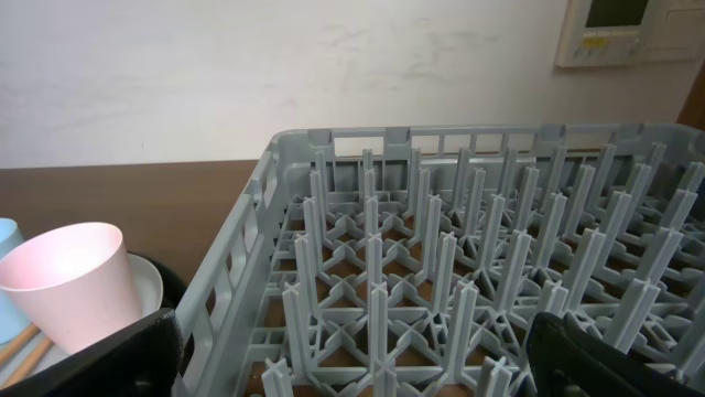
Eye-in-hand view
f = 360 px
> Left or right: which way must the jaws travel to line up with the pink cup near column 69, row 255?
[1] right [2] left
2
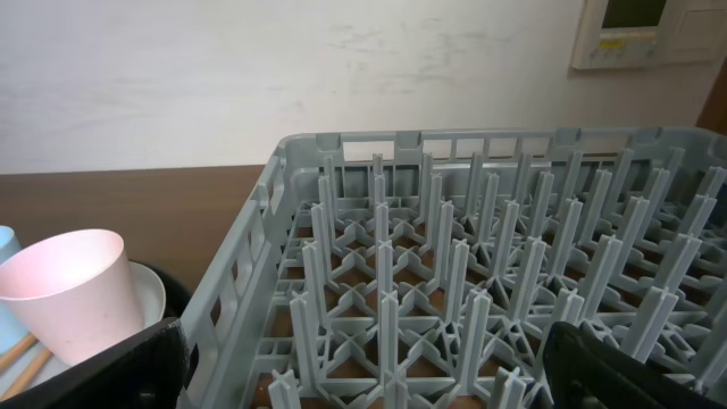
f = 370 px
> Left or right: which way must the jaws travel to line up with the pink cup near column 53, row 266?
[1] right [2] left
2
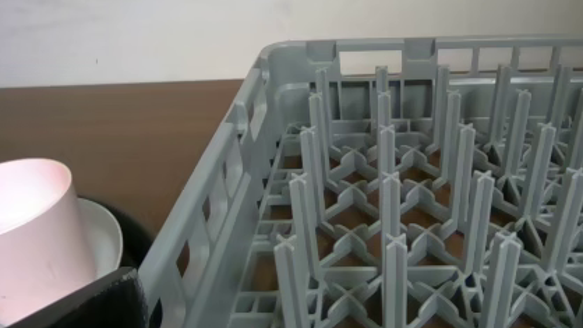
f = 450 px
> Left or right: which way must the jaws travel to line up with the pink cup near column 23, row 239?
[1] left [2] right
1
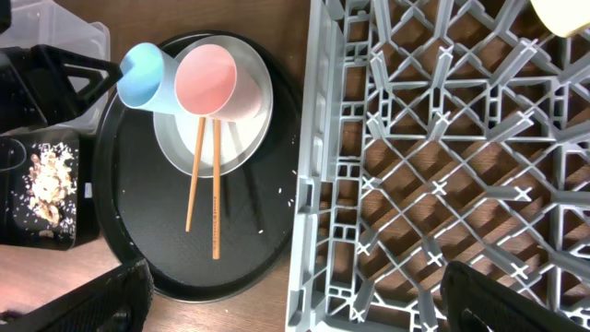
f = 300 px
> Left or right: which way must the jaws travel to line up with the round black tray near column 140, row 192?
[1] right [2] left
2
